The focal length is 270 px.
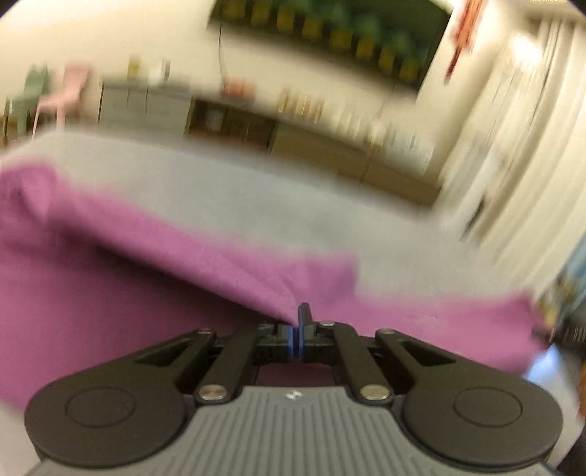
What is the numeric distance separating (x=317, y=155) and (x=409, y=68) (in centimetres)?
87.9

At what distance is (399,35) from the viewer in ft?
3.911

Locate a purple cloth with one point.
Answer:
(154, 264)

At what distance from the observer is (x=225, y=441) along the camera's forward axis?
0.154 feet

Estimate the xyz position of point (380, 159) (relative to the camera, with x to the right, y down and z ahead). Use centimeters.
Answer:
(51.0, -52.8, 148.8)

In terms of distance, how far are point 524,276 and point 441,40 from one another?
1.594 m

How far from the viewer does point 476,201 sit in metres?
1.584

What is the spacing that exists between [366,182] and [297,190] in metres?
1.191

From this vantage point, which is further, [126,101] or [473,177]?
[473,177]

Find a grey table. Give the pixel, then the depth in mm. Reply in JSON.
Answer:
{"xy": [227, 190], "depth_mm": 426}

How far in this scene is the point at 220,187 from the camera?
42.6 centimetres

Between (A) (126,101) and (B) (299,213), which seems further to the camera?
(A) (126,101)

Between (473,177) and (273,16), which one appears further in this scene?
(473,177)

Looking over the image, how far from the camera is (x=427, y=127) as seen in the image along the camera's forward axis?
66.70 inches

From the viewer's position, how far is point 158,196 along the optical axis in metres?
0.350

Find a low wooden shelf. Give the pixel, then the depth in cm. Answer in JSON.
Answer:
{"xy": [329, 146], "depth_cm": 144.3}

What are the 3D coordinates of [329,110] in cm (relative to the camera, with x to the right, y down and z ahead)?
(24.1, -92.5, 164.2)

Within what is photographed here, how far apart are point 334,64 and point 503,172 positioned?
135.8 cm

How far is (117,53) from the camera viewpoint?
1225 mm

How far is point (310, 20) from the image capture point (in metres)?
1.162
